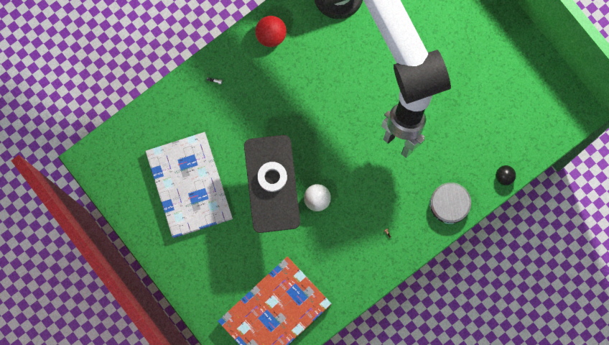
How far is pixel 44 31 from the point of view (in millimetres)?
3991

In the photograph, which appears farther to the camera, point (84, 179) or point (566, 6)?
point (84, 179)

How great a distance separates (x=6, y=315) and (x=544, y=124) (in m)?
1.536

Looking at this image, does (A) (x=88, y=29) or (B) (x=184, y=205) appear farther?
(A) (x=88, y=29)

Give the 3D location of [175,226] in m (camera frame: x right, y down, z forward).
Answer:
(-0.271, 0.113, 3.142)

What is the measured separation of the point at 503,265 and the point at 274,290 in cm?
97.5

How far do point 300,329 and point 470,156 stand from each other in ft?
1.696

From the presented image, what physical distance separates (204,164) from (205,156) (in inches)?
0.74

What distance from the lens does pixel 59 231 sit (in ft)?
12.838

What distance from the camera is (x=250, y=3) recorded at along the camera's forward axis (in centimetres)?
400.0

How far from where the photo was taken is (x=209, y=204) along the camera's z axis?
314.8 cm

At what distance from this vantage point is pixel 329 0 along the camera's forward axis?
10.183 ft

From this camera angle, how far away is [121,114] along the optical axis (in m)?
3.199

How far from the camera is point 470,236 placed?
3.907 metres

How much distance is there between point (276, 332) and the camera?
3.101 metres

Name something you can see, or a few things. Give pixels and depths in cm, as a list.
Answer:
- book (189, 185): 315.5 cm
- can (450, 203): 313.4 cm

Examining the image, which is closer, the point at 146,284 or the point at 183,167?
the point at 183,167

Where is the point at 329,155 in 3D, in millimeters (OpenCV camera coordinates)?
(54, -36, 3185)
